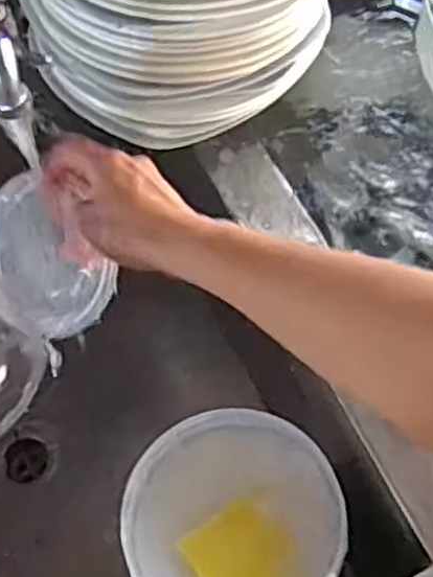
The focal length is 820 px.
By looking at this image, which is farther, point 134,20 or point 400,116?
point 400,116

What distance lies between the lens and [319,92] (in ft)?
2.444

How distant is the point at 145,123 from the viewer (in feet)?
2.224

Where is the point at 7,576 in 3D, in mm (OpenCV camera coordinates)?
(-205, 283, 825)

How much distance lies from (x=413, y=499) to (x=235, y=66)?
35.1cm

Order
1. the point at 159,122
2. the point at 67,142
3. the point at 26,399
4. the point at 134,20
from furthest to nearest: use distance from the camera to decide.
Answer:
the point at 159,122, the point at 134,20, the point at 67,142, the point at 26,399

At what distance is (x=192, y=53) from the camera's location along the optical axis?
24.57 inches

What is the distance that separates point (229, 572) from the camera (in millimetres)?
617

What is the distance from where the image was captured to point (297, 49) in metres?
0.672

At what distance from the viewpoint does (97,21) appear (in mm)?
604

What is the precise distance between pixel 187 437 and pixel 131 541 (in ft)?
0.292

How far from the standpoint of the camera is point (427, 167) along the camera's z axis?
71.3 centimetres

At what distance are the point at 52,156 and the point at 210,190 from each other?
0.184 metres

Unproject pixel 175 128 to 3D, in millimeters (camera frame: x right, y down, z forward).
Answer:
(-35, -136, 684)

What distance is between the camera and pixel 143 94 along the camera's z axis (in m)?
0.651

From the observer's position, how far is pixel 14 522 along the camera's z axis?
851 mm

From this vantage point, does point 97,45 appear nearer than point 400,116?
Yes

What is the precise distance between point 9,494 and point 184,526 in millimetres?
301

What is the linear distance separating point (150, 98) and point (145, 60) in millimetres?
37

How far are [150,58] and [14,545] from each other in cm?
50.8

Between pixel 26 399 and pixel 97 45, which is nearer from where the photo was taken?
pixel 26 399

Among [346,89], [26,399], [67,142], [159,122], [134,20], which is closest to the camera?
[26,399]

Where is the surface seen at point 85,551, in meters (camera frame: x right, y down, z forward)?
(-0.130, 0.259, 0.826)
